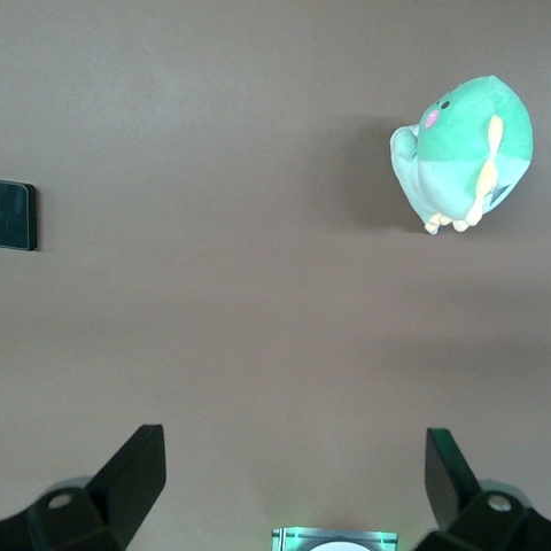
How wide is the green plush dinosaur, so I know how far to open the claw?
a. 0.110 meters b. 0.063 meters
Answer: a
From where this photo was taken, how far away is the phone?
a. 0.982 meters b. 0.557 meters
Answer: b
